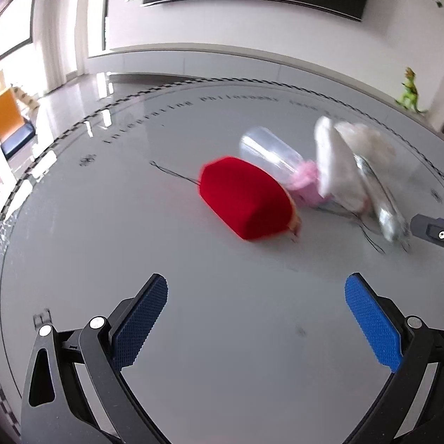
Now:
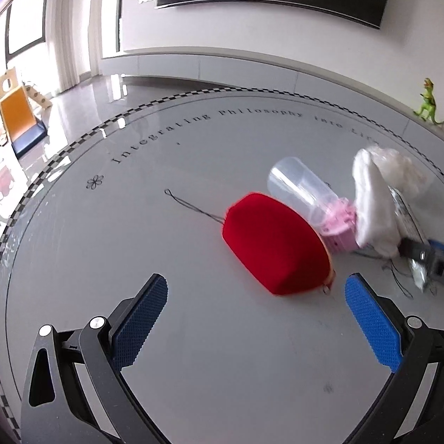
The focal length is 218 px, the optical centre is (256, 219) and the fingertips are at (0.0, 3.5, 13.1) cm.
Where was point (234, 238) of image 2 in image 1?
[208, 192]
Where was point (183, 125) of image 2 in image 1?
[168, 110]
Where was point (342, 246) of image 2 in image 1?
[307, 199]
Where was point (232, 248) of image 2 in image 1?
[206, 201]
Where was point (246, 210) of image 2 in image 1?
[218, 169]
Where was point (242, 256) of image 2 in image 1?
[215, 207]
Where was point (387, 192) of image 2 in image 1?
[350, 153]
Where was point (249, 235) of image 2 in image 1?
[220, 186]
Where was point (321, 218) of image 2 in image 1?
[288, 176]
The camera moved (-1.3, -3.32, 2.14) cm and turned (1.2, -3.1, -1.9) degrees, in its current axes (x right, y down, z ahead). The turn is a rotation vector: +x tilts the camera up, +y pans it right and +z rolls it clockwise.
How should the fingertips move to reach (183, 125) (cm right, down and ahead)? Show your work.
Same point in image 1: (168, 110)
Lens distortion: too large to triangulate
Depth by eye ≈ 28.3 cm
Right of the camera ≈ -10.5 cm
Down from the camera ≈ -13.7 cm
Offset = (right, down, depth) - fingertips = (-10.5, -13.7, 28.3) - (0.0, 3.5, 13.1) = (-10.5, -17.2, 15.2) cm
Would the fingertips close on that exact spot? no
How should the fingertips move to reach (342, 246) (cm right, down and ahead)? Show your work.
Same point in image 1: (307, 199)
Lens distortion: small
Corrected for the turn = (307, 199) rotated by (-1.2, 3.1, 1.9) degrees = (320, 205)
Shift in y = 205 - 246 = -41 px
Pixels from centre = 205 - 219 = -14 px
Depth = (focal length × move down - pixels from centre × move ahead) / shift = (218 × (-3.32) - (-14) × 2.14) / (-41) = (-723.76 - (-29.96)) / (-41) = -693.8 / (-41) = 16.9 cm
Right of the camera ≈ 7.1 cm
Down from the camera ≈ 2.2 cm
Offset = (right, down, depth) - fingertips = (7.1, 2.2, 16.9) - (0.0, 3.5, 13.1) = (7.1, -1.3, 3.8) cm
Would the fingertips close on that exact spot? no
